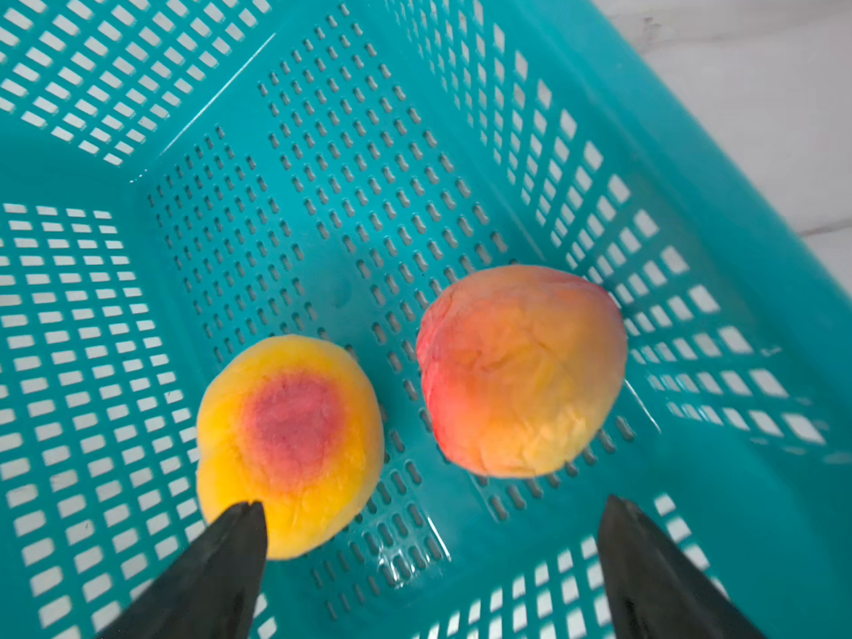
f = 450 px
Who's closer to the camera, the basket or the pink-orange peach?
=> The pink-orange peach.
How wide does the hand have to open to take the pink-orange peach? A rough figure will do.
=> 68 millimetres.
